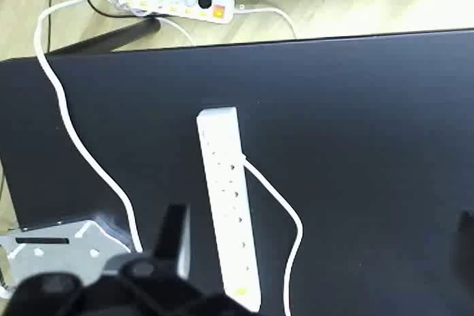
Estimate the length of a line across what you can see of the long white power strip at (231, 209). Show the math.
Real size ≈ 5.6 cm
Endpoints: (211, 213), (249, 207)
Apparent size = √((249 − 211)² + (213 − 207)²) = 38 px
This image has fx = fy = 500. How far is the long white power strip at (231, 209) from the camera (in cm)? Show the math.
Distance = focal length × real size / apparent size = 500 × 5.6 / 38 = 73.7 cm
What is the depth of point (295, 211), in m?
0.74
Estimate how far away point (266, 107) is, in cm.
68.9
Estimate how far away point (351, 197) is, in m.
0.72
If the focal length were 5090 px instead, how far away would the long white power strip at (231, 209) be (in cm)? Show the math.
Distance = focal length × real size / apparent size = 5090 × 5.6 / 38 = 750.1 cm
